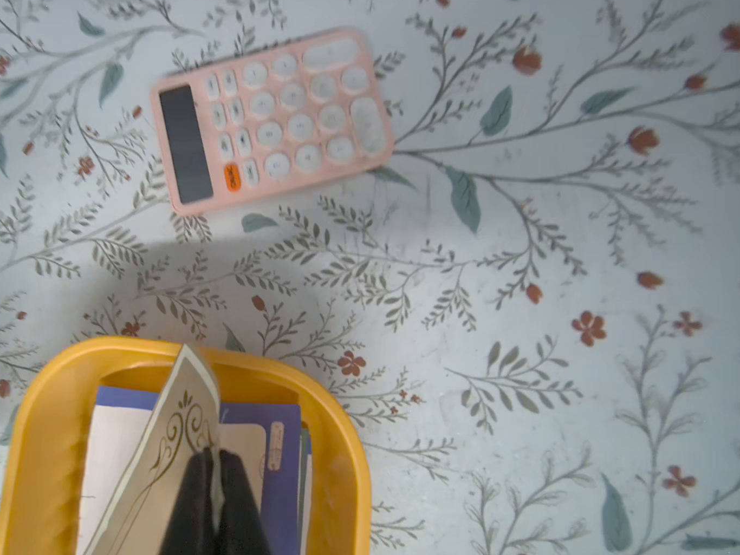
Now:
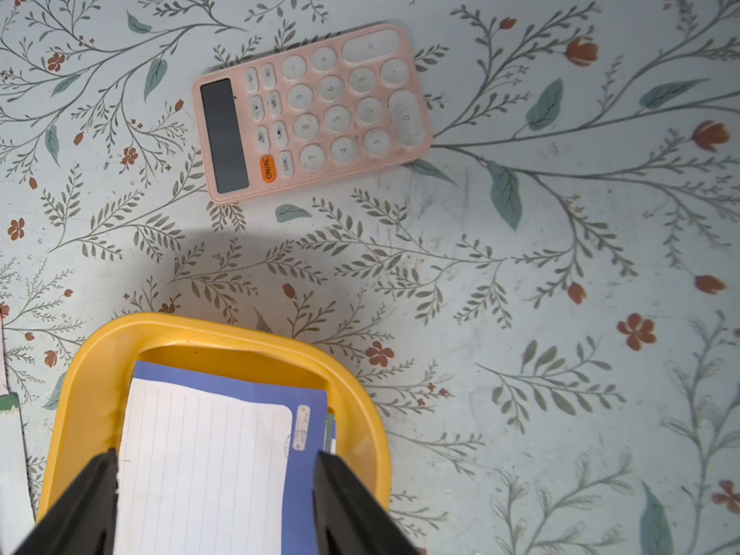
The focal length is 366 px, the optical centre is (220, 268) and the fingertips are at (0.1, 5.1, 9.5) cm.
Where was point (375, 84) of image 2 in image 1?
[336, 90]
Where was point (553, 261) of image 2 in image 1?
[512, 263]
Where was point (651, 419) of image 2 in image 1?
[606, 412]
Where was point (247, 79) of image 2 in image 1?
[207, 85]
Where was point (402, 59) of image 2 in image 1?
[362, 66]
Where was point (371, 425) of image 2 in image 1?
[346, 438]
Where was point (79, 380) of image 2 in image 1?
[35, 412]
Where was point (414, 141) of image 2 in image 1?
[376, 147]
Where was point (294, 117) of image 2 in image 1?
[258, 124]
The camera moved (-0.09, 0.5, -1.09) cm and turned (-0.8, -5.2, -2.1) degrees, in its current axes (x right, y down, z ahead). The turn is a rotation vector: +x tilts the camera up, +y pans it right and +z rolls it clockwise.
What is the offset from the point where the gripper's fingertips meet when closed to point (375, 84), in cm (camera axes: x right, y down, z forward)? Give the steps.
Same point in image 1: (336, 90)
Lens distortion: small
Without the rotation = (336, 90) rotated by (0.8, 5.2, 2.1) degrees = (382, 82)
Disparity in x = 382 - 375 = 7 px, too small to triangulate
Depth by eye: about 23.2 cm
Right of the camera: about 9.9 cm
Down from the camera: about -10.9 cm
Offset = (right, down, depth) - fingertips = (9.9, -10.9, 23.2) - (0.1, 5.1, 9.5) = (9.8, -16.0, 13.7) cm
Between the fingers? no
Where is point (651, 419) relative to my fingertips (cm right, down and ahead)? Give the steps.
Same point in image 1: (606, 412)
Lens distortion: small
Without the rotation = (606, 412) rotated by (0.8, 5.2, 2.1) degrees = (675, 438)
Disparity in x = 675 - 651 = 24 px
Pixels from centre = 675 - 220 = 455 px
Depth = (focal length * move right - pixels from centre * move ahead) / disparity = (366 * (-0.09) - 455 * (-1.09)) / 24 = (-32.94 - (-495.95)) / 24 = 463.01 / 24 = 19.3 cm
Right of the camera: about 22.9 cm
Down from the camera: about 7.5 cm
Offset = (right, down, depth) - fingertips = (22.9, 7.5, 19.3) - (0.1, 5.1, 9.5) = (22.8, 2.4, 9.8) cm
Between the fingers? no
